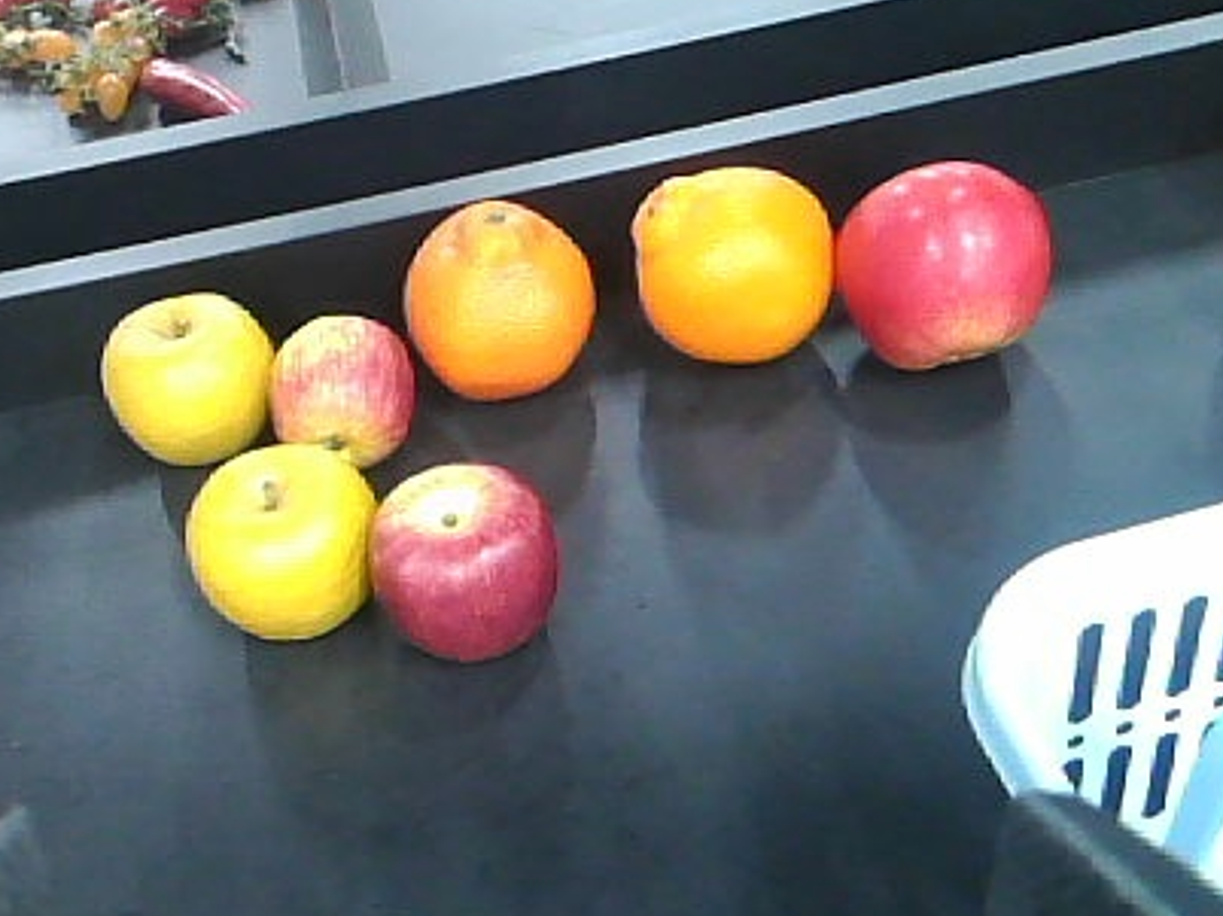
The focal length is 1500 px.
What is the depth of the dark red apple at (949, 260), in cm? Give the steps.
Actual size ≈ 9.0 cm
Edge pixels: (841, 289), (1047, 234)
Size in pixels = √((1047 - 841)² + (289 - 234)²) = 213 px
Distance = focal length × actual size / size in pixels = 1500 × 9.0 / 213 = 63.4 cm
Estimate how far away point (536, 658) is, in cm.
62.2
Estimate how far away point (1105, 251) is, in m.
0.755
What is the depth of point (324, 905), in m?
0.553
